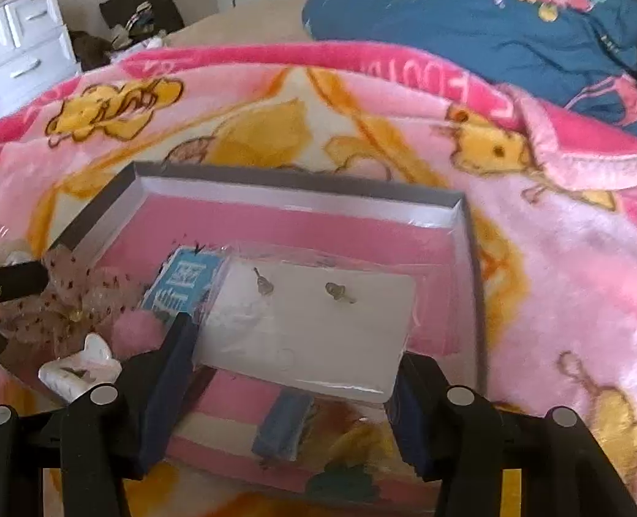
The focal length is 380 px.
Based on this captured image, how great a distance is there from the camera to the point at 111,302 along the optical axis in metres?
0.215

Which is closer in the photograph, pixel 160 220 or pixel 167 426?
pixel 167 426

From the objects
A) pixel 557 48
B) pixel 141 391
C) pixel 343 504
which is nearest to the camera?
pixel 141 391

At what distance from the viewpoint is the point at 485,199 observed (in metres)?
0.317

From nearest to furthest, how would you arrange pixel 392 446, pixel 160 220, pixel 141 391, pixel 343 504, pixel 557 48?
pixel 141 391
pixel 343 504
pixel 392 446
pixel 160 220
pixel 557 48

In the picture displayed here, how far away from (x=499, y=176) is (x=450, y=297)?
161 mm

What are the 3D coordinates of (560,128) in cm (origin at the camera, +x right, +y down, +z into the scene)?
(28.7, -14.2, 35.4)

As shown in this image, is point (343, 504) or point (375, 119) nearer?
point (343, 504)

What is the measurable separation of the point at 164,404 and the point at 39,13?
167.3cm

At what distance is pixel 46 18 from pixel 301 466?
1.704 m

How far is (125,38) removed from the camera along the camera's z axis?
4.692 feet

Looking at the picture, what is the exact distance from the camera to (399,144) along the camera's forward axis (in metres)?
0.382

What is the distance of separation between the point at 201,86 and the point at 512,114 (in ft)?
1.445

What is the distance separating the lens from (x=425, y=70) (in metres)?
0.415

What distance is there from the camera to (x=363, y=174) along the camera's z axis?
0.355 metres

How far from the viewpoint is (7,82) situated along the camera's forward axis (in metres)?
0.909

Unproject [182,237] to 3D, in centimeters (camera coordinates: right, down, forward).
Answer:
(-11.3, -1.7, 30.0)

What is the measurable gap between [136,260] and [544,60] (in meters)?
0.538

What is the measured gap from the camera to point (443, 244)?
28.9 cm

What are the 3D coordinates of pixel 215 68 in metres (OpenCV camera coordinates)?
(-0.157, -0.298, 0.521)

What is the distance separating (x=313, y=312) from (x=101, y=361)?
0.134 metres

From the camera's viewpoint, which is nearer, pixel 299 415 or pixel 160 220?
pixel 299 415

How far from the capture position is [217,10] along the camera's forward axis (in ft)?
9.158
